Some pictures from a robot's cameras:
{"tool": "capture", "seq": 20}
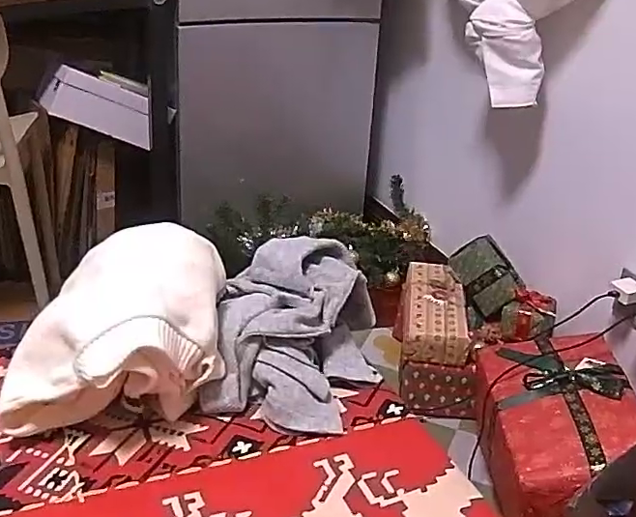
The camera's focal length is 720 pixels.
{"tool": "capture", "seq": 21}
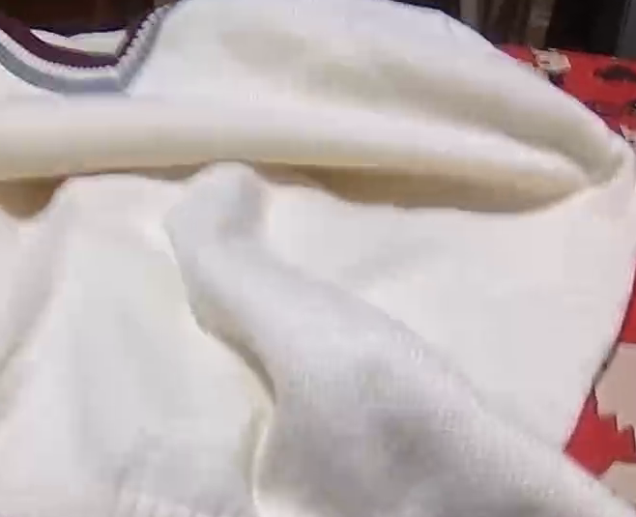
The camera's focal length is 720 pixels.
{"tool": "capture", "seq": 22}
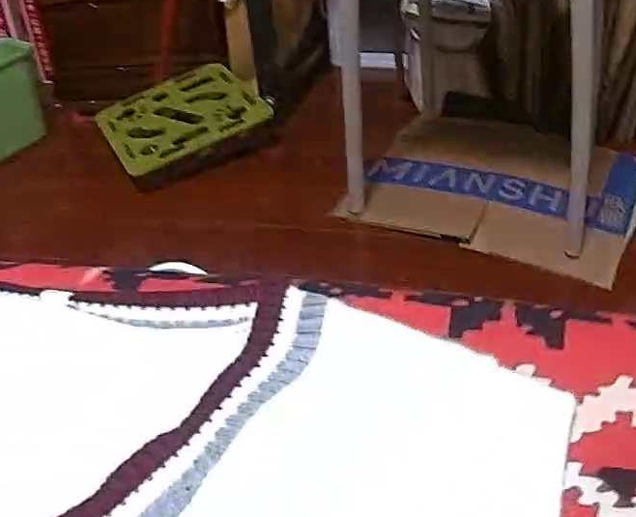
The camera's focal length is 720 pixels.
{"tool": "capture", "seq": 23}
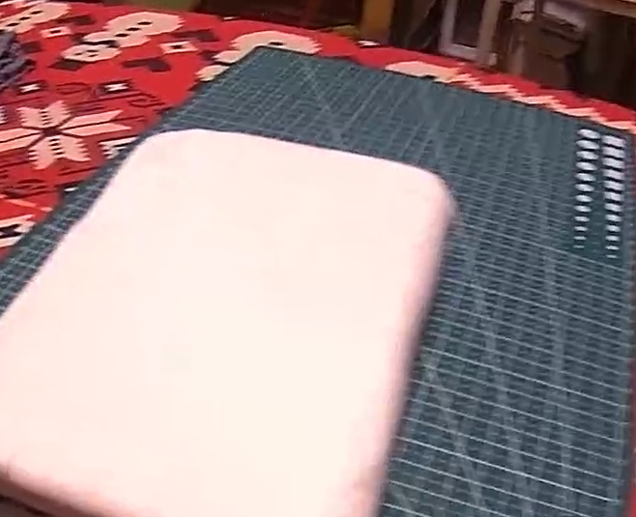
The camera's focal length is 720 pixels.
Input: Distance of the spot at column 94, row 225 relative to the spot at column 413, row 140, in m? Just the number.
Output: 0.24
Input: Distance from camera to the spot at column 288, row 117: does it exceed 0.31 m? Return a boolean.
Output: True
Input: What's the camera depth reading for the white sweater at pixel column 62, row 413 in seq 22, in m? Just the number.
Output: 0.22
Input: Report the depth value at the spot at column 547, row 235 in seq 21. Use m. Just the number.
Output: 0.26
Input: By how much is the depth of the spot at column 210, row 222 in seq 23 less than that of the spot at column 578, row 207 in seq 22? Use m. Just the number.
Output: 0.71
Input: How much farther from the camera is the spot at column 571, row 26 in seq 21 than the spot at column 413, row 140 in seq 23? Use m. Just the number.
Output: 1.11
